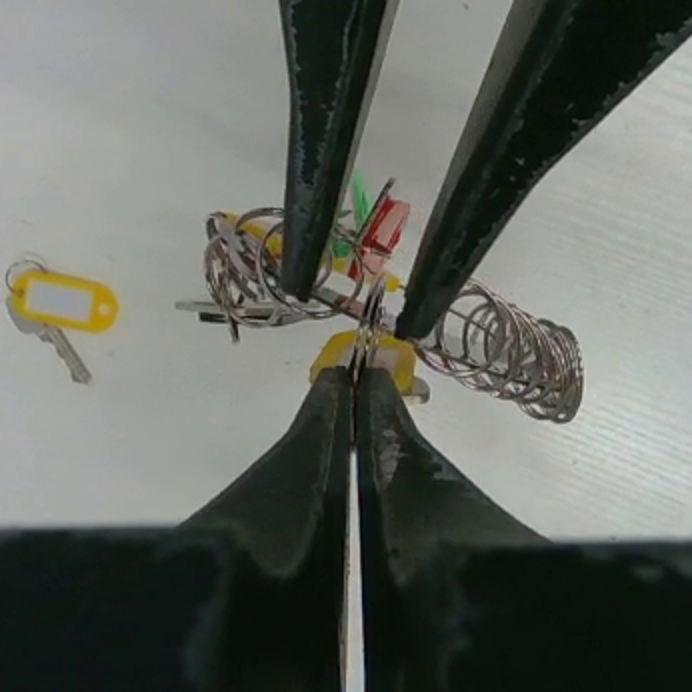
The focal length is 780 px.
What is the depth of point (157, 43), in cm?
32.9
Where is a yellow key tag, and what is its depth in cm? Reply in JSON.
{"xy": [67, 301], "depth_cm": 34.7}
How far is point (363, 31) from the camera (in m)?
0.090
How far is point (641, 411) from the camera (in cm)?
32.4
